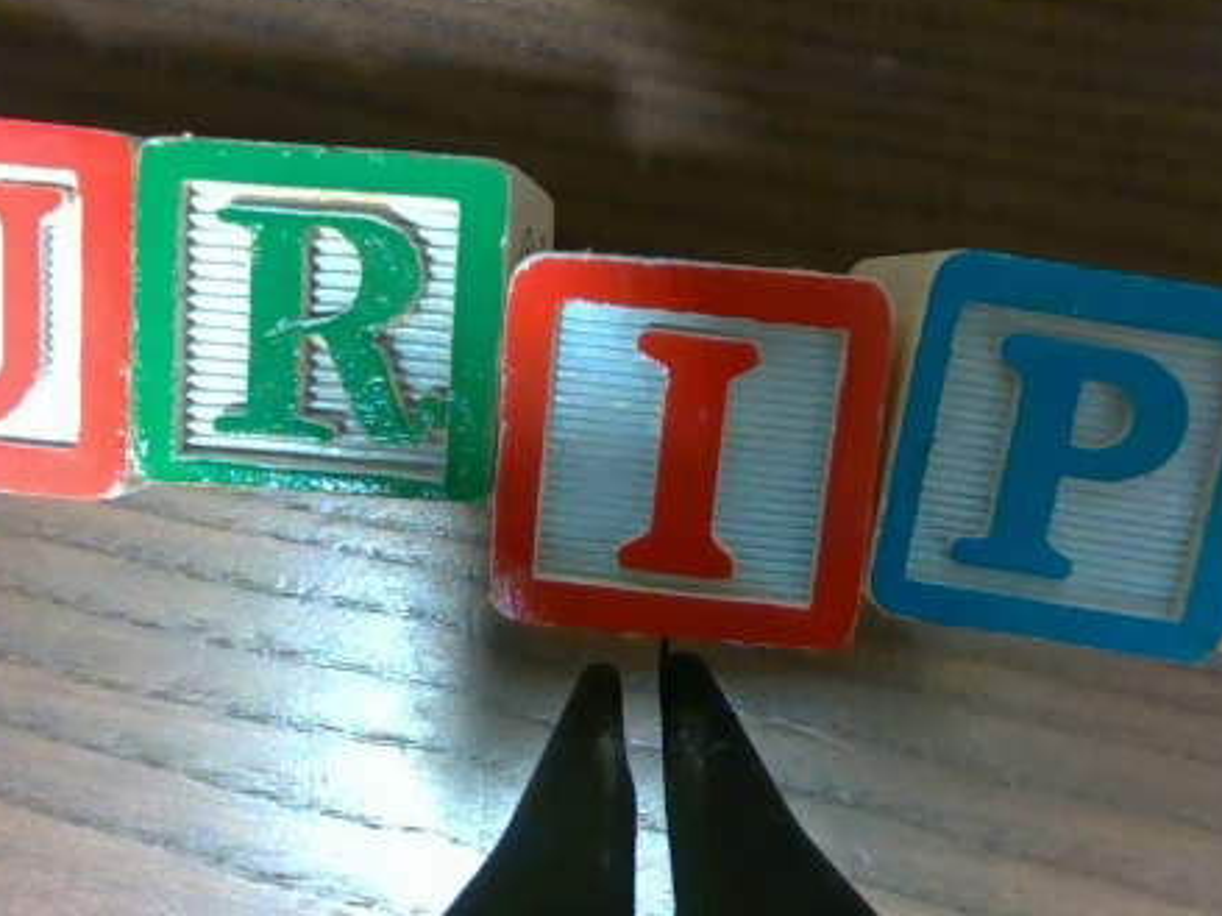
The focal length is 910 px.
Reading the photo left to right like a line of English text, do you come to the cube located at column 327, row 257 before or after the photo's centre?
Answer: before
If the cube located at column 327, row 257 were shoved straight toward the block located at column 697, row 371, which way would it slide in the camera's view, right or left?
Answer: right
